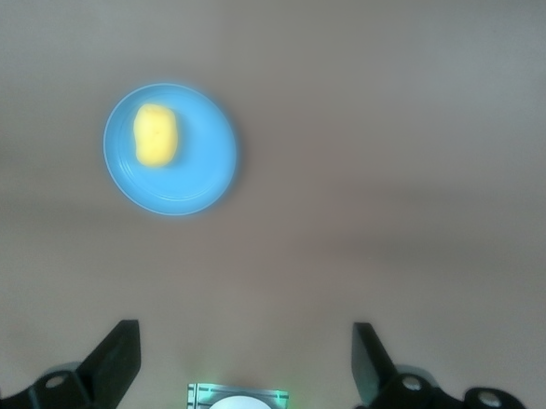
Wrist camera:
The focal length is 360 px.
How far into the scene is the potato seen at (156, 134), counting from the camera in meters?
0.498 m

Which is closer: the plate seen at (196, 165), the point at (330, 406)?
The plate seen at (196, 165)

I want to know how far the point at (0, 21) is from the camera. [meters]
0.502 m

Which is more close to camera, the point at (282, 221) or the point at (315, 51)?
The point at (315, 51)

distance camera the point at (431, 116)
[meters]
0.536 m

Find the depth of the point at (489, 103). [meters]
0.530 m

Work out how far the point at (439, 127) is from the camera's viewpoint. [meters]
0.541 m

